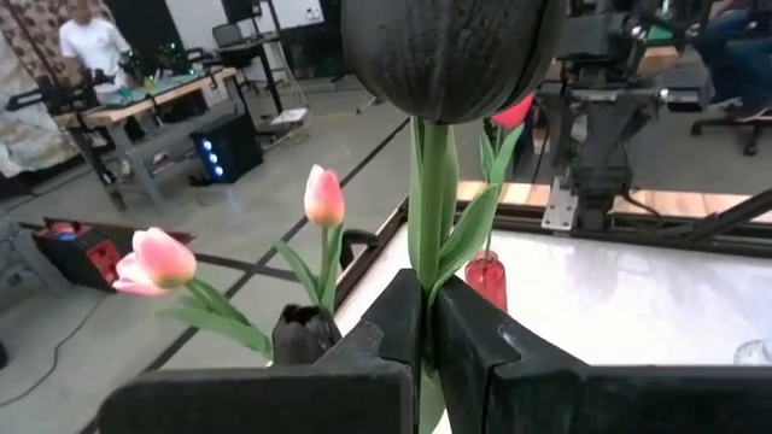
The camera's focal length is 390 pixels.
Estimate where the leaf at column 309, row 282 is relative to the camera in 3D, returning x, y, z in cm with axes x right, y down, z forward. (-7.0, 5.4, 33.9)
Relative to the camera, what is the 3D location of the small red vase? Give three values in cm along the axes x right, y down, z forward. (11.6, 6.3, 48.3)
